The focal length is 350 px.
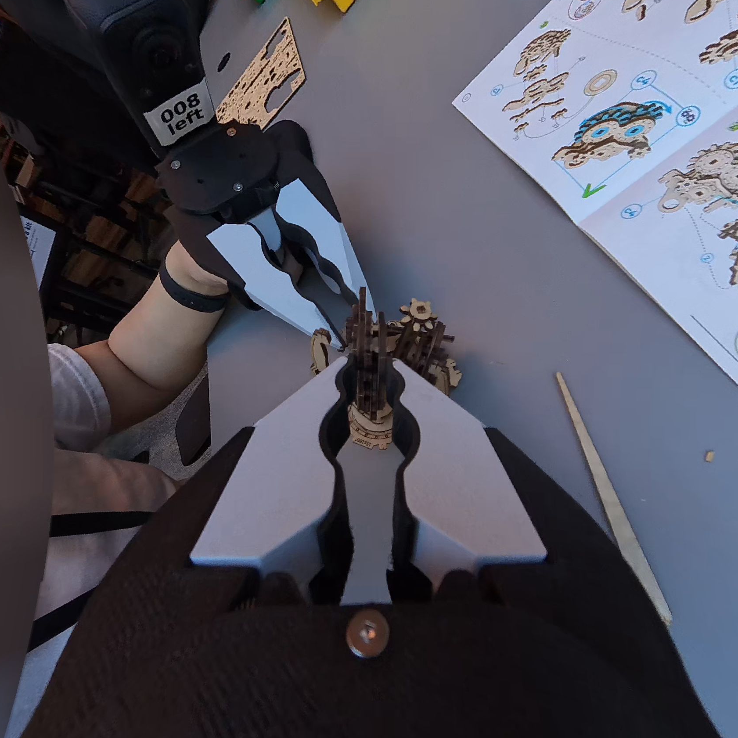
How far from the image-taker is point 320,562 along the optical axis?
7.2 centimetres

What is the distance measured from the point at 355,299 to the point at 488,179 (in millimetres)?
119

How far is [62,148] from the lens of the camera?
1987 millimetres

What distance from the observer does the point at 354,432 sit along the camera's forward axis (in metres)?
0.181

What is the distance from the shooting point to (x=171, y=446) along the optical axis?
1.804m

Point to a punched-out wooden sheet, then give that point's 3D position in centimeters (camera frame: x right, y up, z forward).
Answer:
[262, 80], at (-13.9, 37.8, 48.9)

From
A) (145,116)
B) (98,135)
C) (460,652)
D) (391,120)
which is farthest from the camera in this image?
(98,135)

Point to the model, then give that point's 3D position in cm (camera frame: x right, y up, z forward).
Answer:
(369, 358), at (0.1, 0.3, 14.3)

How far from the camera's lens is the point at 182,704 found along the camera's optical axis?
42 millimetres

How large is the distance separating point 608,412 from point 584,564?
119 mm

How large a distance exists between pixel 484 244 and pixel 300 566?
0.680ft

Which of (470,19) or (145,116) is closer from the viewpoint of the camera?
(145,116)

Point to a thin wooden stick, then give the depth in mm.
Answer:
(609,499), 145 mm

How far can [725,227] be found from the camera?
0.149m

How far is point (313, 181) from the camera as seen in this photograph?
226 millimetres

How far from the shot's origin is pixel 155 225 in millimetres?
2829

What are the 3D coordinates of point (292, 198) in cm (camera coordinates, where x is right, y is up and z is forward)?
(-4.6, 10.3, 22.2)

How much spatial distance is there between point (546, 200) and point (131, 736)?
0.249 m

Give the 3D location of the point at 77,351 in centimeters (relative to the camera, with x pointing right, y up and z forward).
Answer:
(-31.6, 1.8, 39.1)

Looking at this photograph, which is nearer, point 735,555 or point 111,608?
point 111,608
